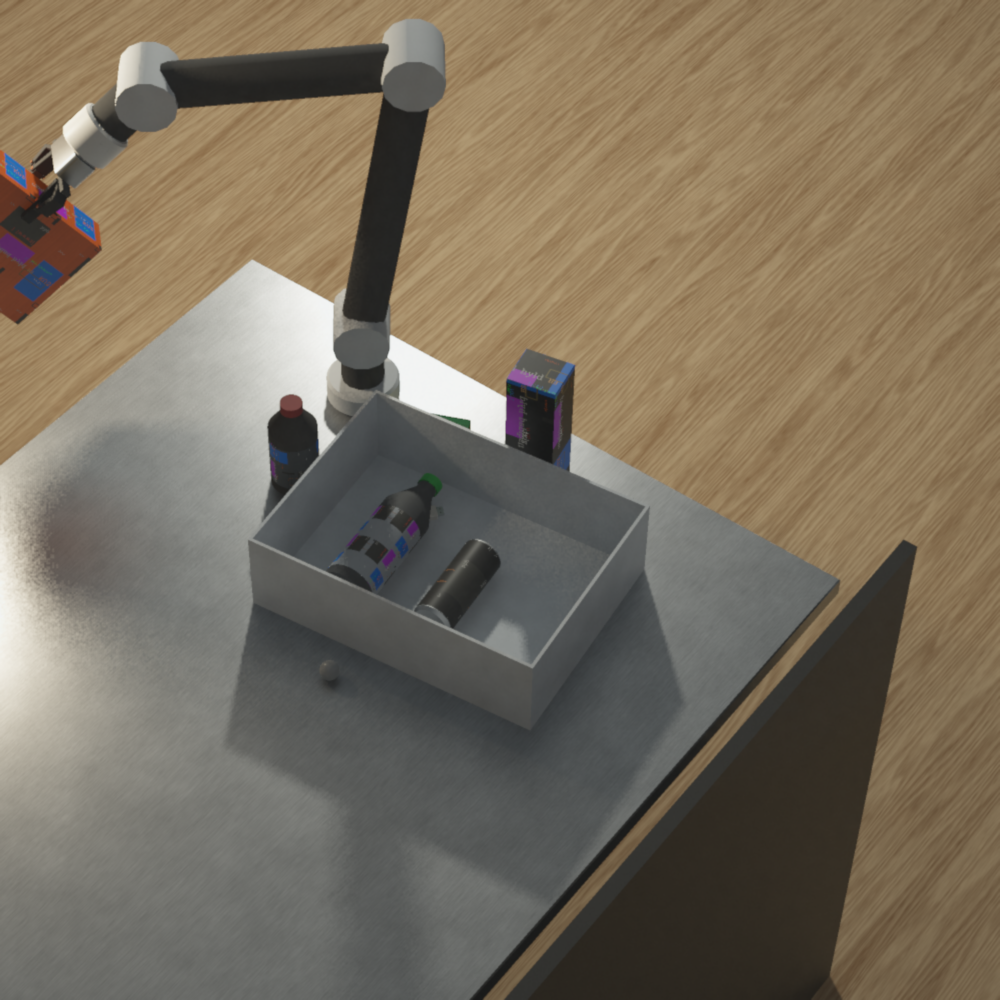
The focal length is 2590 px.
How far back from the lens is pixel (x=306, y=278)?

16.2 ft.

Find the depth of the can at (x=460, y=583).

10.6 ft.

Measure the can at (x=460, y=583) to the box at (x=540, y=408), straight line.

0.8 ft.

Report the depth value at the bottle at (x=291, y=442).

10.9 ft.

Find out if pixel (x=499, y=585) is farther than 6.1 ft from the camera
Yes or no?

Yes.

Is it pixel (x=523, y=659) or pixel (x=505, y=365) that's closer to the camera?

Pixel (x=523, y=659).

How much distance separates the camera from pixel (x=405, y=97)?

10.1 ft.

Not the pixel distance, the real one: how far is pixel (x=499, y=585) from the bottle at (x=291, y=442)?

1.1 ft.

